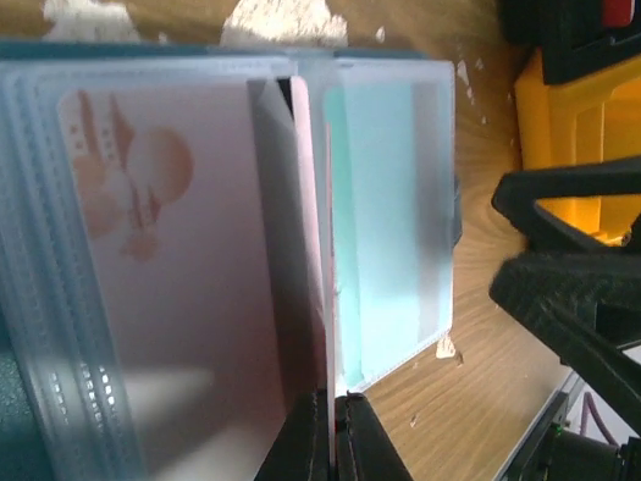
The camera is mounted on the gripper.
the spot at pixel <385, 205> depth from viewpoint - 5.3 in
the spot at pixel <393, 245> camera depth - 5.6 in
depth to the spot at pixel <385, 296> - 5.6 in
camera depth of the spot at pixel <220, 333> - 3.7 in
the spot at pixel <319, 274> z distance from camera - 4.6 in
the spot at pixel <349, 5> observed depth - 5.3 in
